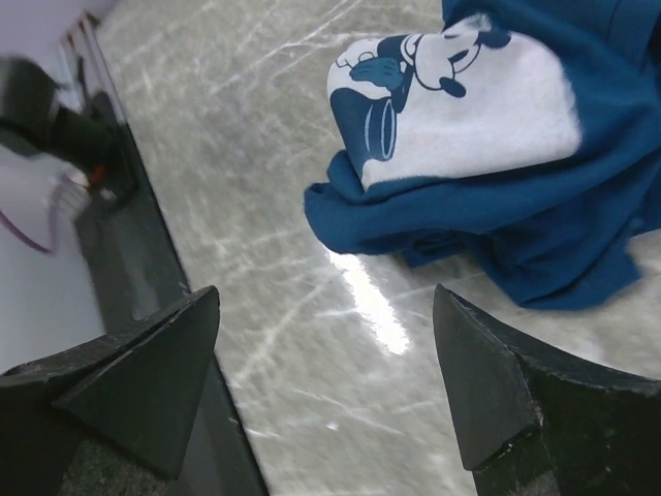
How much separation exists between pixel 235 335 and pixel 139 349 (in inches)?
11.10

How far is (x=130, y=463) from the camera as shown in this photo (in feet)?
0.285

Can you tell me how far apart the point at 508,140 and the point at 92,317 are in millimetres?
474

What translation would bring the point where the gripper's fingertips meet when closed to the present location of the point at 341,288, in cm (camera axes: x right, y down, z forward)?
(0.8, 1.6, 17.5)

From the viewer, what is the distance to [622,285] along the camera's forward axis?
8.97 inches

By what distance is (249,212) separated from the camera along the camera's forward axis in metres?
0.389

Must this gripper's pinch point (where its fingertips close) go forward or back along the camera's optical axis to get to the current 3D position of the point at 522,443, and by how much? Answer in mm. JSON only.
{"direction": "back", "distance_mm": 74}

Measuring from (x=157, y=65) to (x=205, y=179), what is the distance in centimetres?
21.2

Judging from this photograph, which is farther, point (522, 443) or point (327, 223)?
point (327, 223)

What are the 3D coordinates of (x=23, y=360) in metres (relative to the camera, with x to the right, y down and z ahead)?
(-0.371, 0.134, 0.472)

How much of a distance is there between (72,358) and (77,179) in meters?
0.552

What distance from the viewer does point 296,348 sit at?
13.02 inches

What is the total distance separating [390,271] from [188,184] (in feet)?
0.842

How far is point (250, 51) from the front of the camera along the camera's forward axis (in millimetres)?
445

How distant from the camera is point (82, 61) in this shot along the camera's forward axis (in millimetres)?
618

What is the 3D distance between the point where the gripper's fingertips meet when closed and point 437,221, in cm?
8.0

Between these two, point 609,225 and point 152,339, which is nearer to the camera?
point 152,339

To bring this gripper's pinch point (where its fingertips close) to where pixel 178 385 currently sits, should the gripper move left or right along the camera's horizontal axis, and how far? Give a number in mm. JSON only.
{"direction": "left", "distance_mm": 39}

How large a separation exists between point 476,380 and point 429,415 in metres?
0.191

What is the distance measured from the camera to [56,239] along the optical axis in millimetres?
538

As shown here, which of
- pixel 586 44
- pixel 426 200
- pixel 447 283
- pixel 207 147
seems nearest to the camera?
pixel 426 200

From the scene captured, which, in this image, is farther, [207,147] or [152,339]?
[207,147]

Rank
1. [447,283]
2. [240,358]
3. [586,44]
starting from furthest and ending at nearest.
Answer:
[240,358] → [447,283] → [586,44]

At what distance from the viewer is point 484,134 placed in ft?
0.679

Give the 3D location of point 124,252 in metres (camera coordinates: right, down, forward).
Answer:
(-0.243, 0.007, 0.459)

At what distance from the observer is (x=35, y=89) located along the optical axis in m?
0.417

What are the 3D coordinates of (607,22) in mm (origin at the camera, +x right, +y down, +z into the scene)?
(145, -120, 216)
